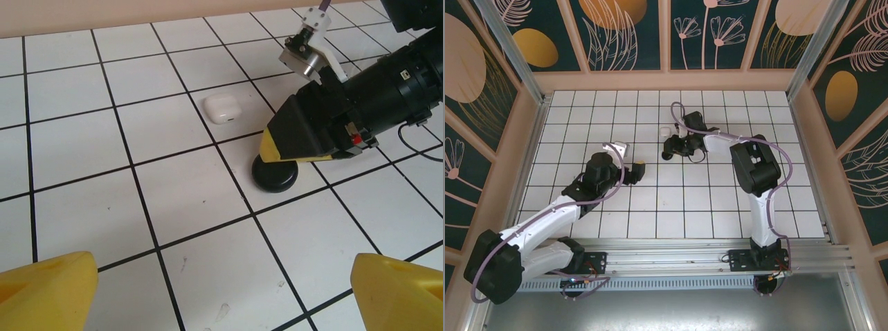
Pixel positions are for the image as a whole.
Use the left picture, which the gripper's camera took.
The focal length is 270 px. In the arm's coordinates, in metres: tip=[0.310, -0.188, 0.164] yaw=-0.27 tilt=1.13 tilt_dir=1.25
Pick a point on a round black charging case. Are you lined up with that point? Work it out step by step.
Round black charging case: at (274, 176)
Spot straight below the gripper: (200, 329)
Offset right in the picture ~ 0.070 m
Offset up in the picture ~ 0.140 m
Picture right, in the arm's axes = (cos(yaw), sin(yaw)) = (cos(-0.27), sin(-0.27)) = (0.964, -0.267)
Picture up, in the arm's axes = (-sin(yaw), cos(yaw)) = (0.267, 0.964)
Move = offset right * picture right + offset up * picture up = 0.070 * (0.964, -0.267) + 0.140 * (0.267, 0.964) = (0.105, 0.116) m
Target = tip + move = (0.310, -0.188) + (0.105, 0.116) = (0.415, -0.072) m
Distance to move = sqrt(0.105**2 + 0.116**2) = 0.156 m
Lined up (within 0.02 m)? 0.156 >= 0.02, so no
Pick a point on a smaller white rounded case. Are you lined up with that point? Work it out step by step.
Smaller white rounded case: at (222, 108)
Spot straight below the gripper: (200, 329)
Offset right in the picture ~ 0.014 m
Offset up in the picture ~ 0.242 m
Picture right, in the arm's axes = (cos(yaw), sin(yaw)) = (cos(-0.27), sin(-0.27)) = (0.964, -0.267)
Picture up, in the arm's axes = (-sin(yaw), cos(yaw)) = (0.267, 0.964)
Move = offset right * picture right + offset up * picture up = 0.014 * (0.964, -0.267) + 0.242 * (0.267, 0.964) = (0.078, 0.230) m
Target = tip + move = (0.310, -0.188) + (0.078, 0.230) = (0.388, 0.042) m
Distance to move = sqrt(0.078**2 + 0.230**2) = 0.243 m
Lined up (within 0.02 m)? 0.243 >= 0.02, so no
